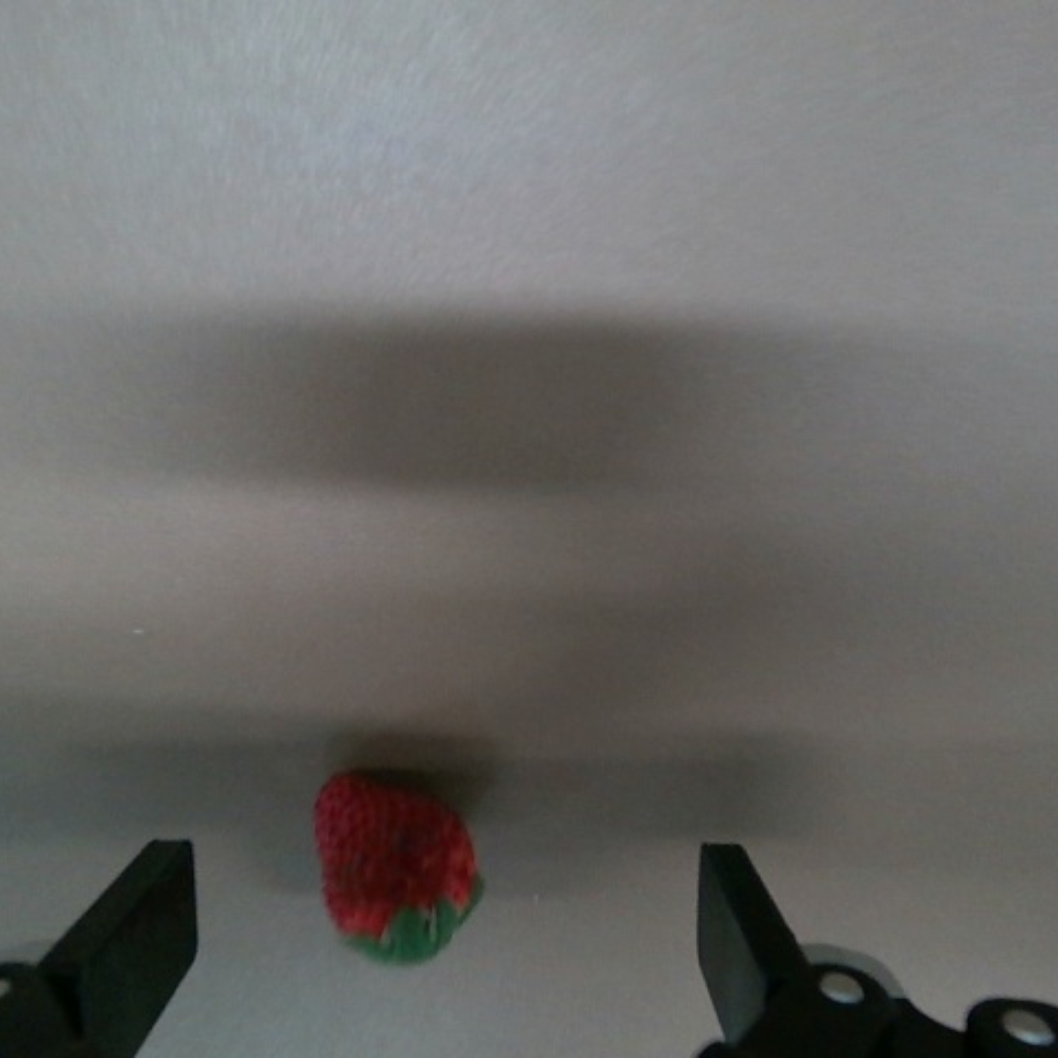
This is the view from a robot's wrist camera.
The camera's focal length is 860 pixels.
(1) Set the gripper width for the strawberry: how wide is it, in m?
Solution: approximately 0.03 m
(2) Checking: how far is the strawberry from my camera right now, in m?
Solution: approximately 0.17 m
